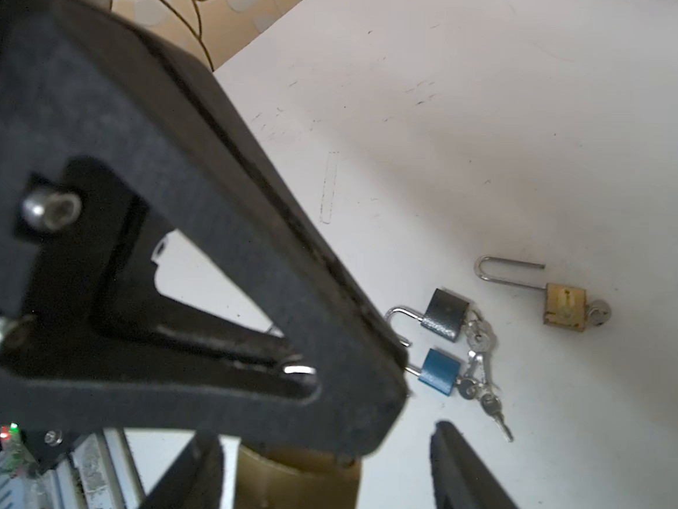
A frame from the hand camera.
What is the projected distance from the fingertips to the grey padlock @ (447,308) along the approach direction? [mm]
Roughly 185 mm ahead of the tips.
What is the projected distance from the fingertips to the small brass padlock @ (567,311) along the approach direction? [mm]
Roughly 163 mm ahead of the tips.
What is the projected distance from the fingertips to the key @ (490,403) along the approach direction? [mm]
Roughly 132 mm ahead of the tips.
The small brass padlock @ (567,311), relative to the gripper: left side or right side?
Should be right.
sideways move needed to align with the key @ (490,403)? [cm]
About 11.8 cm right, I think.
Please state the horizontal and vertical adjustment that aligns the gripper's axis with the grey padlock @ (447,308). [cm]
Move the gripper 9.8 cm right and 11.0 cm down.
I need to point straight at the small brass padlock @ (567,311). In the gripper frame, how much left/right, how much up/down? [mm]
Go 177 mm right and 96 mm down.
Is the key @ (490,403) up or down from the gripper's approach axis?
For pointing at the key @ (490,403), the required vertical shift in gripper coordinates is down.
